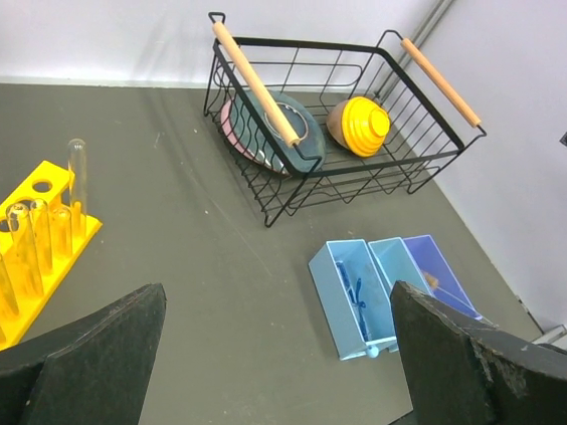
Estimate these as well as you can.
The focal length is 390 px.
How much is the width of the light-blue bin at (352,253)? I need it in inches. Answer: 3.9 inches
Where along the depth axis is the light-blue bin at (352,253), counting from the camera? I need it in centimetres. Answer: 65.5 centimetres
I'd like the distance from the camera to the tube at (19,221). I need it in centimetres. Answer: 38.4 centimetres
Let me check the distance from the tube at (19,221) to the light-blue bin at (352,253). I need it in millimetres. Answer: 470 millimetres
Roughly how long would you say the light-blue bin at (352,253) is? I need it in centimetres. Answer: 18.4 centimetres
